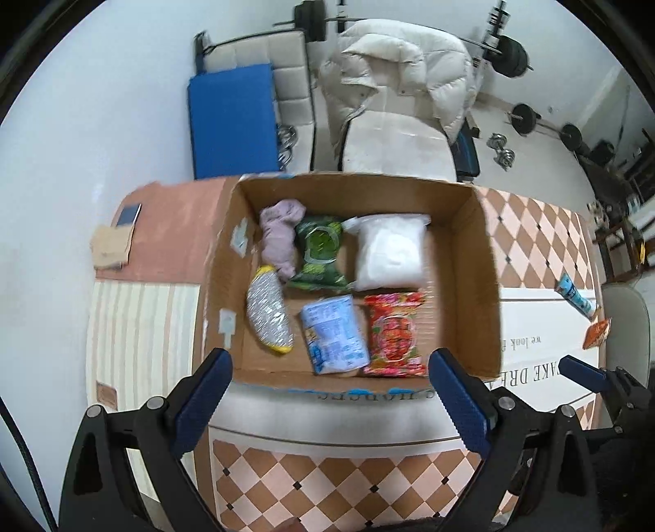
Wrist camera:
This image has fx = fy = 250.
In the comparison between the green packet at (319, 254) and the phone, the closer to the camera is the green packet.
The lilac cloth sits 33.1 cm from the camera.
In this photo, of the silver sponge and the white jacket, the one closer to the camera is the silver sponge.
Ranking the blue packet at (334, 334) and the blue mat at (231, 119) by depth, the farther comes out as the blue mat.
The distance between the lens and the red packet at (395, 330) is 29.9 cm.
